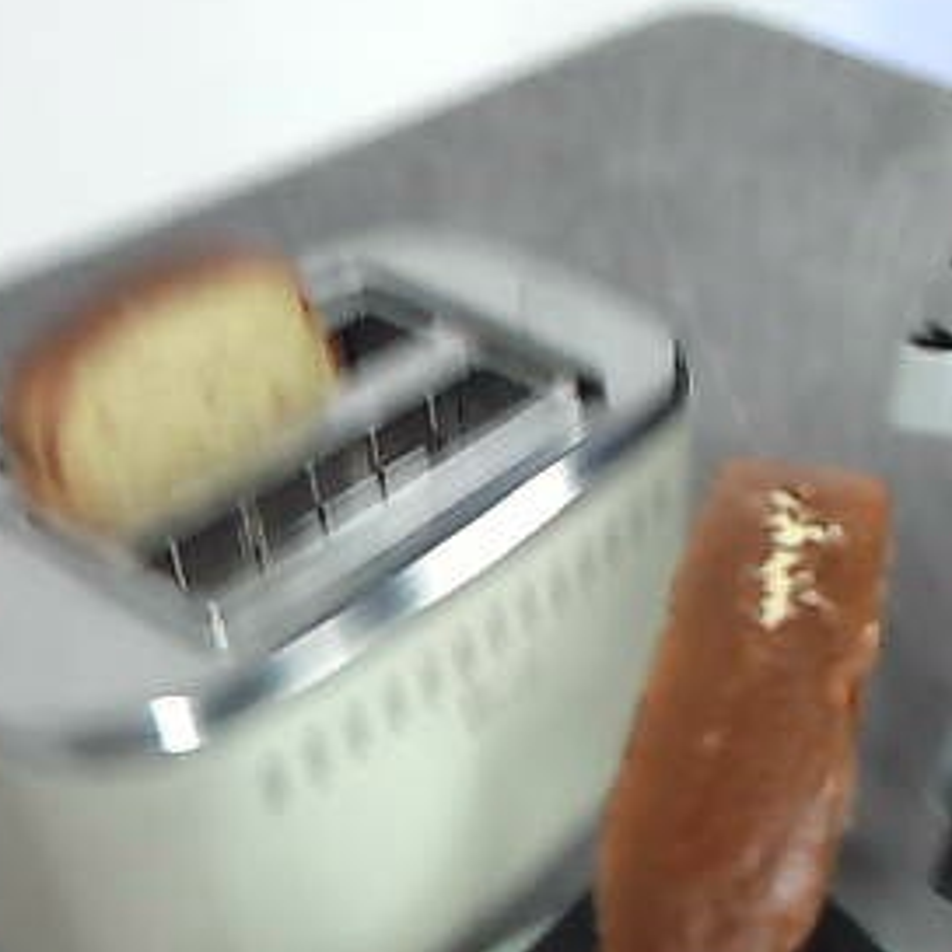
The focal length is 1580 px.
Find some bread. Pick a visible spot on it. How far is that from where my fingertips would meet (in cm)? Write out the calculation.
Where the fingertips would meet: at (700, 914), depth ≈ 13.3 cm
Bread: at (190, 365), depth ≈ 45.9 cm
Ahead = object depth - fingertip depth = 45.9 - 13.3 = 32.6 cm
Right of the fingertips ≈ -14.7 cm
Down from the fingertips ≈ -9.3 cm
Total distance = √(ahead² + right² + down²) = √(32.6² + (-14.7)² + (-9.3)²) = 37.0 cm
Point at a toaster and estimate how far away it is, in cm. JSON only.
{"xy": [229, 768], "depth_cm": 39.4}
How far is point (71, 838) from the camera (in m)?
0.398
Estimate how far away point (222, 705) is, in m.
0.387
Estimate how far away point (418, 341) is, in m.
0.513
